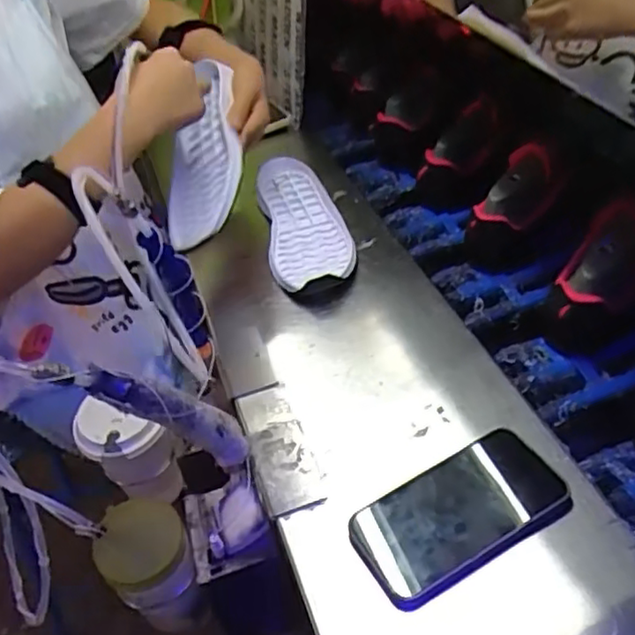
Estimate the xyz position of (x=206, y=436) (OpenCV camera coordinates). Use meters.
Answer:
(-0.091, 0.097, 0.536)

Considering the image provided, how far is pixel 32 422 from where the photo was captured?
827 millimetres

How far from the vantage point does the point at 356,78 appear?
112.3cm

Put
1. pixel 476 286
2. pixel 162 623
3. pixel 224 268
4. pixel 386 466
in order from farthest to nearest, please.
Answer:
pixel 224 268 → pixel 476 286 → pixel 162 623 → pixel 386 466

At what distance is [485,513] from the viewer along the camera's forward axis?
0.495 metres

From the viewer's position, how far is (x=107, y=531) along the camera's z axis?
56.7cm

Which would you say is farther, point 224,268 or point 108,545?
point 224,268

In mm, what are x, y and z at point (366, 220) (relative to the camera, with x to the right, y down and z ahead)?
(64, -126, 852)

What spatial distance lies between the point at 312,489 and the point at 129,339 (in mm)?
346

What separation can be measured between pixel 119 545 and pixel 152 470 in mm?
118

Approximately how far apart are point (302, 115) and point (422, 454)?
74.2 centimetres

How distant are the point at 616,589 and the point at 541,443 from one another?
130mm

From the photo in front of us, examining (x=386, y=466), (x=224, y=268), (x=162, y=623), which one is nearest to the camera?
(x=386, y=466)

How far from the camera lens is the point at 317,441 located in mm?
580

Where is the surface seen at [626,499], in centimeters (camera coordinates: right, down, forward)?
(26.3, 15.5, 55.5)

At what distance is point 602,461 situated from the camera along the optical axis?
22.93 inches

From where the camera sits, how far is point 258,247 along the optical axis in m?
1.030

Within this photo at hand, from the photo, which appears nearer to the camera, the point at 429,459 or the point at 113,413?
the point at 429,459

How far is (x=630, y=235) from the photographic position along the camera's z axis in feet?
2.023

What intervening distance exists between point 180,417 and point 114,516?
13.9cm

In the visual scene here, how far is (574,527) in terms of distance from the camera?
504 millimetres

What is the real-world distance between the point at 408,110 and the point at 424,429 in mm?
564

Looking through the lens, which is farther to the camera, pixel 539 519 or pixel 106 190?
pixel 106 190
